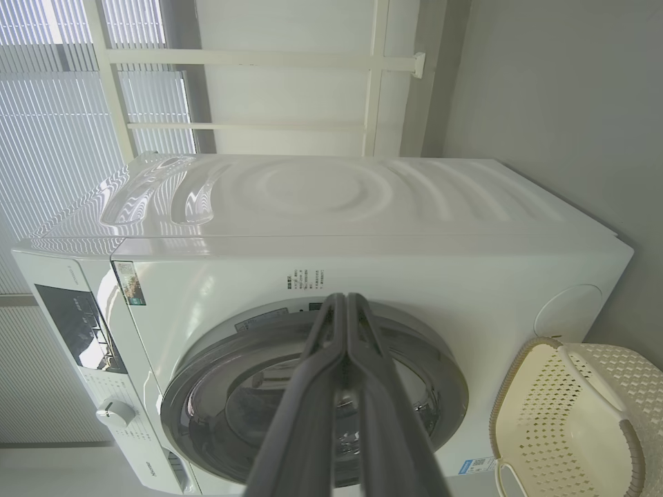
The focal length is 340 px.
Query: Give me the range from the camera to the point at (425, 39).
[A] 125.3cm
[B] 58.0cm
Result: A
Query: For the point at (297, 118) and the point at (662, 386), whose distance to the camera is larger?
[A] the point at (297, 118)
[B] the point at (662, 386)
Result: A
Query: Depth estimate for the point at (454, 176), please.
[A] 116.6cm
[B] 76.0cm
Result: B
